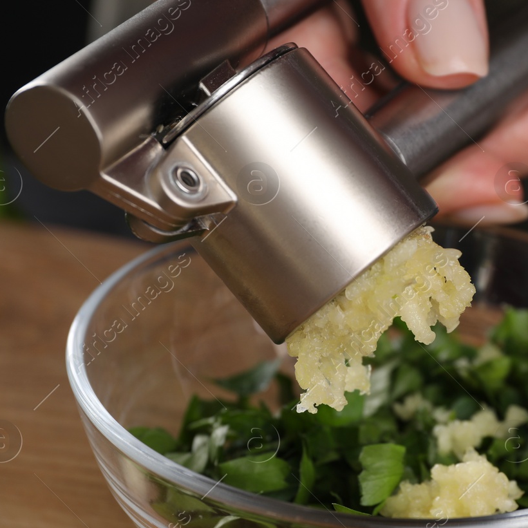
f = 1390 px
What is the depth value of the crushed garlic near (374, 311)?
About 27.6 centimeters from the camera.
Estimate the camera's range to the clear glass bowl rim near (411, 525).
Approximately 26.0 centimeters.
